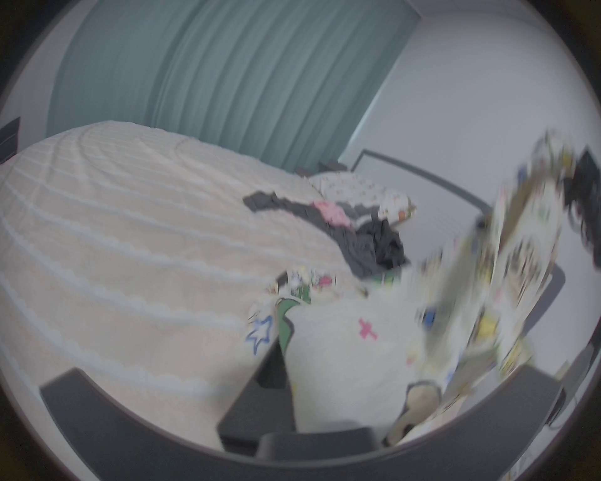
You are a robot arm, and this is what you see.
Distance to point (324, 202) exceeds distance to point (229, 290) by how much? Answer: 0.364 m.
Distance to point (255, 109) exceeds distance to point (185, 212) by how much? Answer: 0.778 m.
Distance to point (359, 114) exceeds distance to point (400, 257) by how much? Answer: 0.847 m.
